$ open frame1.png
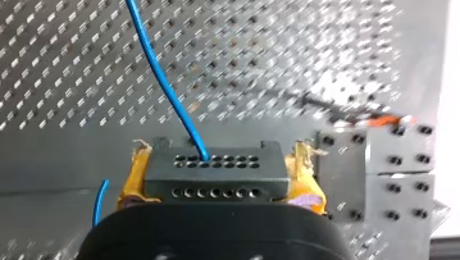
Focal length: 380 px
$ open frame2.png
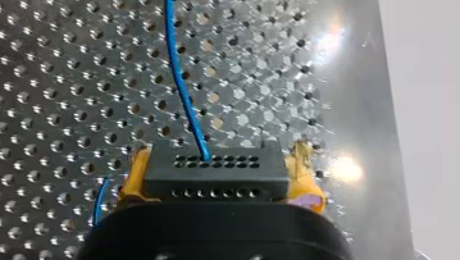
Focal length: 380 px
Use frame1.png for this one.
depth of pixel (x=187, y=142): 39.4 centimeters
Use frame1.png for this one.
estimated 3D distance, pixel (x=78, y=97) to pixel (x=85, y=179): 8.5 centimeters
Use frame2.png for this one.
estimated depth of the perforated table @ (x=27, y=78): 28.6 centimeters
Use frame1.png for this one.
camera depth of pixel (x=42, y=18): 36.4 centimeters
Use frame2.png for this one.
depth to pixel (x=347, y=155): 29.2 centimeters
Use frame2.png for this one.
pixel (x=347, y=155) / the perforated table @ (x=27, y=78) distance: 24.8 centimeters
